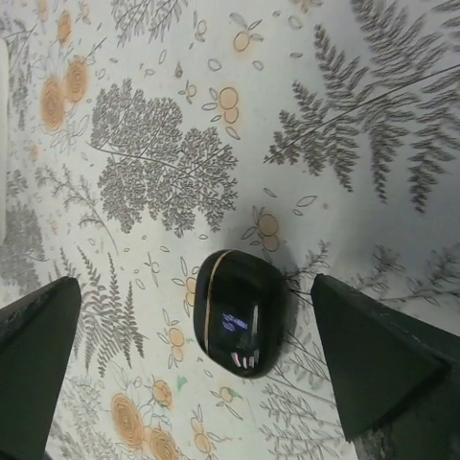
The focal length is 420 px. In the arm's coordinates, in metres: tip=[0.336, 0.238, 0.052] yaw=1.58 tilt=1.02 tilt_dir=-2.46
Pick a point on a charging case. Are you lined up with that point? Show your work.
Charging case: at (240, 312)
Where the gripper would land if lowered vertically: (243, 272)
Offset right in the image ≈ 0.001 m
Offset up in the image ≈ -0.015 m
Image right, in the arm's axes = (cos(yaw), sin(yaw)) = (cos(1.58), sin(1.58)) = (-0.009, 1.000)
Image up, in the arm's axes = (-sin(yaw), cos(yaw)) = (-1.000, -0.009)
Move = offset right × image right + offset up × image up = 0.001 × (-0.009, 1.000) + (-0.015) × (-1.000, -0.009) = (0.015, 0.001) m
Target = tip + move = (0.336, 0.238) + (0.015, 0.001) = (0.351, 0.239) m
Length of the move = √(0.015² + 0.001²) = 0.015 m
Lined up (within 0.02 m)? 0.015 < 0.02, so yes
